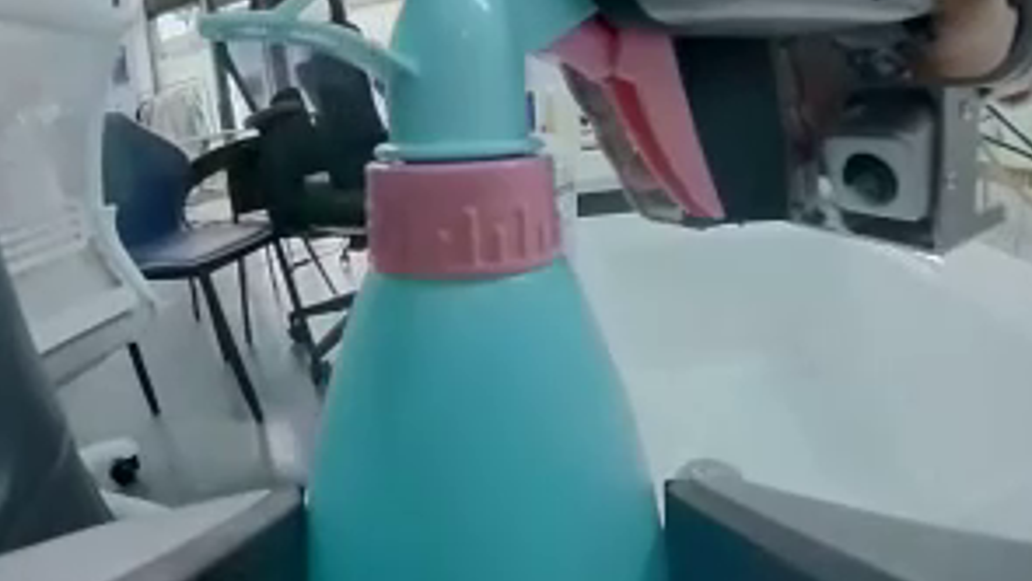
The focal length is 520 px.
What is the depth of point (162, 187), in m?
1.37
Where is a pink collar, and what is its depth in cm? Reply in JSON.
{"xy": [463, 222], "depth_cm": 9.1}
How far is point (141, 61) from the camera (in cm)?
500.3
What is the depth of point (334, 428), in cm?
9.5
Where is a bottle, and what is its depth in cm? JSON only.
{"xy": [470, 439], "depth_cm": 8.6}
